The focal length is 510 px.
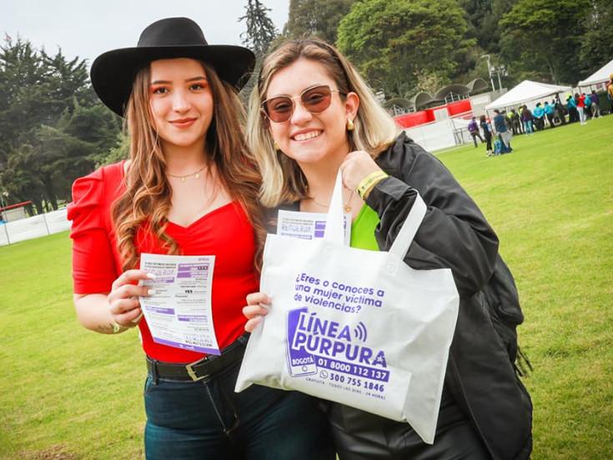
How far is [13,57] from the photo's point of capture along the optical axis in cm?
6005

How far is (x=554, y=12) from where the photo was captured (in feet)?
204

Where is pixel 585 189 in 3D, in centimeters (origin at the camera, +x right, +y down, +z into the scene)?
(529, -78, 1015)

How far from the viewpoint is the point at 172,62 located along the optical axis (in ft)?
7.48

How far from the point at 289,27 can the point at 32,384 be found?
7896cm

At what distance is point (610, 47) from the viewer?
57.3m

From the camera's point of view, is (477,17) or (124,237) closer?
(124,237)

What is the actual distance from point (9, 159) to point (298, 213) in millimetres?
62239

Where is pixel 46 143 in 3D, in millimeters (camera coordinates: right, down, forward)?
(-28919, -9654, 54296)

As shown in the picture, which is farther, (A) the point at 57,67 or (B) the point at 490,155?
(A) the point at 57,67

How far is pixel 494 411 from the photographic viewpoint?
1.84 m

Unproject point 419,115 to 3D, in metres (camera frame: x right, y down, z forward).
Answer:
(10.53, -10.71, 48.68)

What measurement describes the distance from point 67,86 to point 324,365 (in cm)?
6755

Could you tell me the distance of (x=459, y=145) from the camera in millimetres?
35042

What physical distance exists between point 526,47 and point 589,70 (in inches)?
333

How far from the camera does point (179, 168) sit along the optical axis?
239 cm

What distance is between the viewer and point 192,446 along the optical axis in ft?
6.85

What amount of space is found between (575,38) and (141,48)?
238 ft

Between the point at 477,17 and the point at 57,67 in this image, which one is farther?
the point at 477,17

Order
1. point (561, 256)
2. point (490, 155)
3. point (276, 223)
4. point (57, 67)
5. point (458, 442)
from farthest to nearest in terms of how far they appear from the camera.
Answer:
point (57, 67) > point (490, 155) > point (561, 256) > point (276, 223) > point (458, 442)

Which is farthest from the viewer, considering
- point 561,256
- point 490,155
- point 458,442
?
point 490,155

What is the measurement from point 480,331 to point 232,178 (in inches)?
49.9

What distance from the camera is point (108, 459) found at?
4395mm
